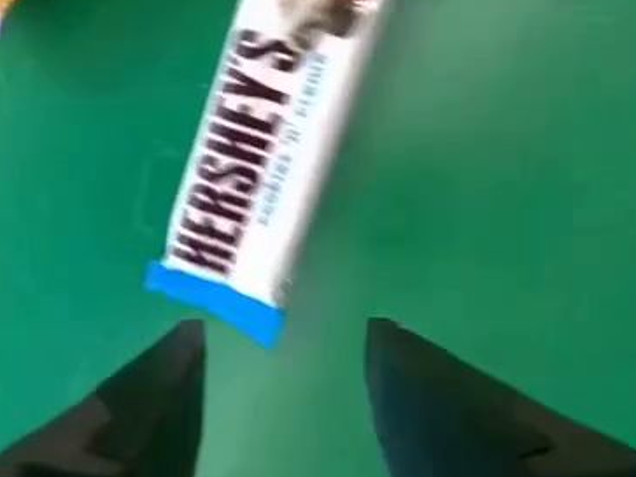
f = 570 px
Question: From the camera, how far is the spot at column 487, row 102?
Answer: Approx. 127 mm.

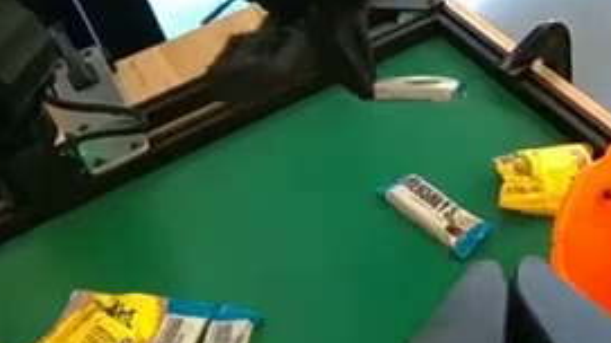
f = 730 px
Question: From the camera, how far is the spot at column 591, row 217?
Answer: Approx. 353 mm.

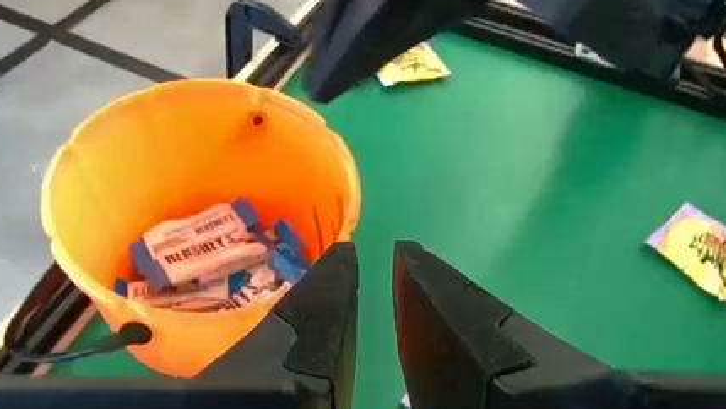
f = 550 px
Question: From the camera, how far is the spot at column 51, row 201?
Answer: Approx. 284 mm.

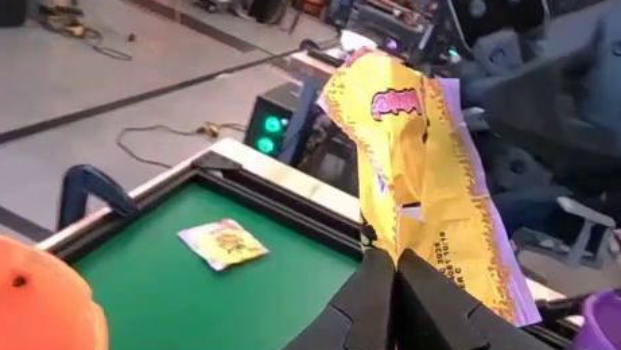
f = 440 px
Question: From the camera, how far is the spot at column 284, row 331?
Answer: Approx. 467 mm.

